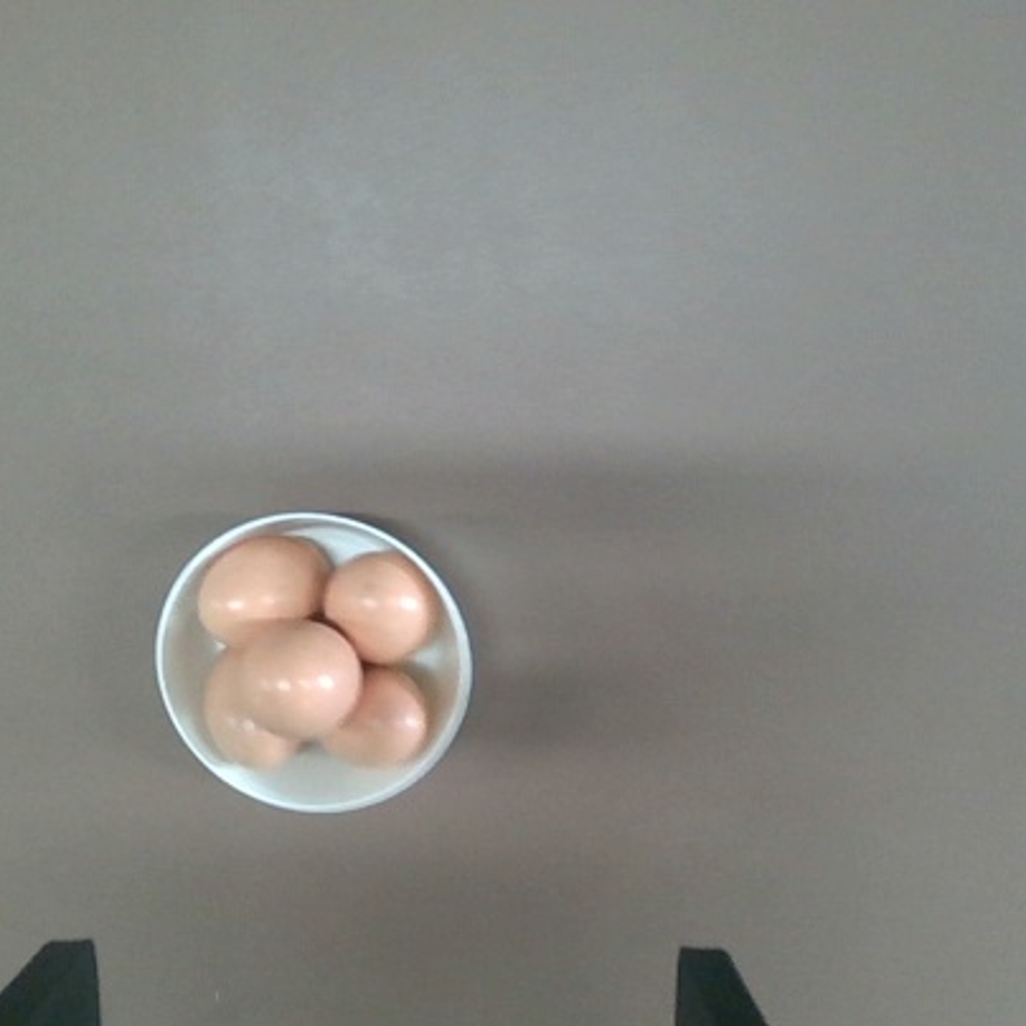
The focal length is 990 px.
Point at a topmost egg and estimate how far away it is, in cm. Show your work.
Position in the image: (267, 582)
Edges: (199, 609), (327, 558)
Size in pixels = sqrt((327 - 199)^2 + (609 - 558)^2) = 138 px
Physical size ≈ 5.1 cm
Depth = focal length * physical size / size in pixels = 990 * 5.1 / 138 = 36.6 cm
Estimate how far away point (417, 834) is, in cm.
44.2
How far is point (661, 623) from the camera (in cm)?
41.5
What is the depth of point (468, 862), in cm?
44.5
